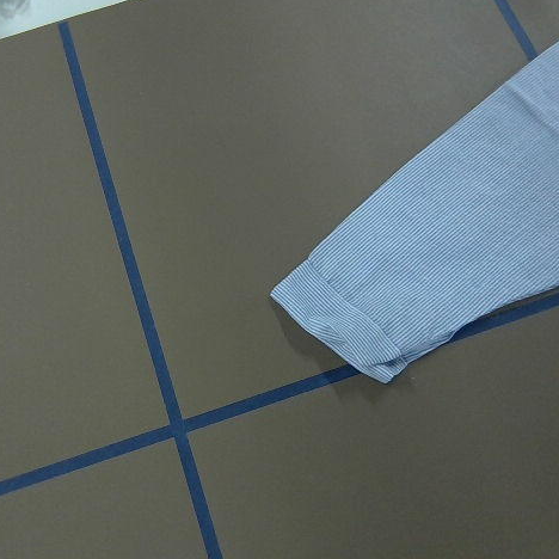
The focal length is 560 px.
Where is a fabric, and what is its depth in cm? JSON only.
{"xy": [499, 213], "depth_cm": 46.5}
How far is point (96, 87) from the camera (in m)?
0.515
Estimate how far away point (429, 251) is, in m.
0.457
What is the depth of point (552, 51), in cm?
50.1
